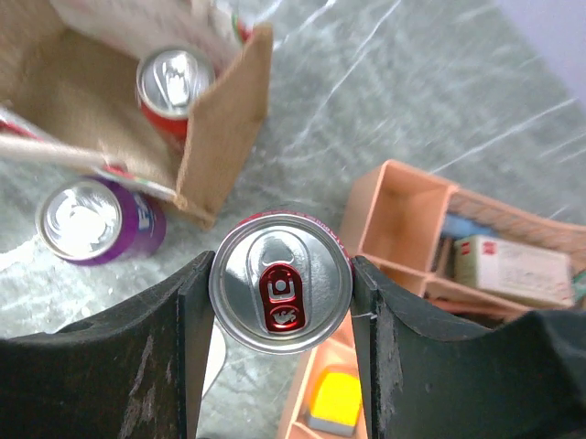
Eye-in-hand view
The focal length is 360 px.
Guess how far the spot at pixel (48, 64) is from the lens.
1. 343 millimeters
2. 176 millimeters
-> 1
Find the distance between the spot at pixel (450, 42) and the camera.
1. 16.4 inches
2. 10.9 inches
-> 1
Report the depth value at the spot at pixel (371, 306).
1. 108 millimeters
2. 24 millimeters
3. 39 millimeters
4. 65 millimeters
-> 1
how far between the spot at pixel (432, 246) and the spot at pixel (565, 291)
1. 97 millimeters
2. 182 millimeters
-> 2
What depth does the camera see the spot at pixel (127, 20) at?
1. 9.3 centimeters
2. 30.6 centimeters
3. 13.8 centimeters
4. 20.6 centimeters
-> 2
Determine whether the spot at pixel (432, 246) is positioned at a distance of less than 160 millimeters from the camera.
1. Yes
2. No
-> 2
